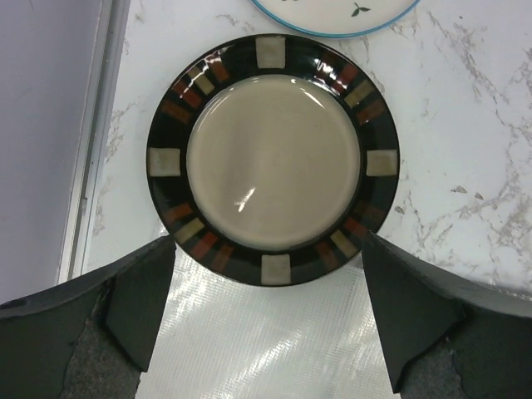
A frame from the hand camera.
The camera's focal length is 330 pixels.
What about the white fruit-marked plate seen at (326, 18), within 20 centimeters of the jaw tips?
No.
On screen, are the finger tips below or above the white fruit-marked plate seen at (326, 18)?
Below.
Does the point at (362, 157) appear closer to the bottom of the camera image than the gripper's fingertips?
No.
